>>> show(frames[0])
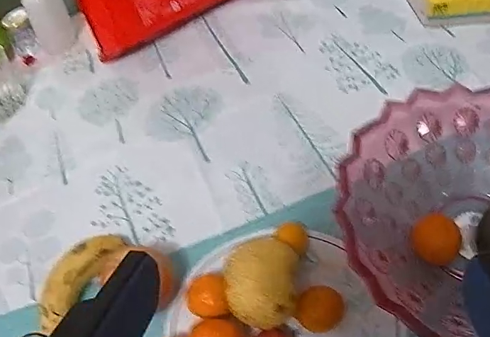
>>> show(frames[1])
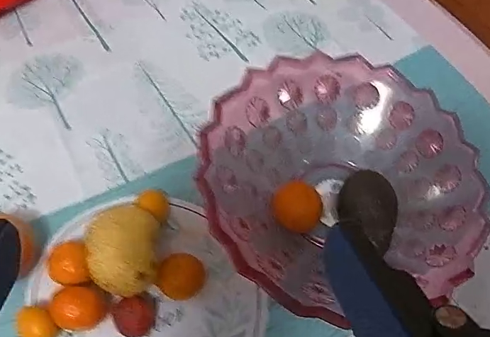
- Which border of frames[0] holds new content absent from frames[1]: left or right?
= left
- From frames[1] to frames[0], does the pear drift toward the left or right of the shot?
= right
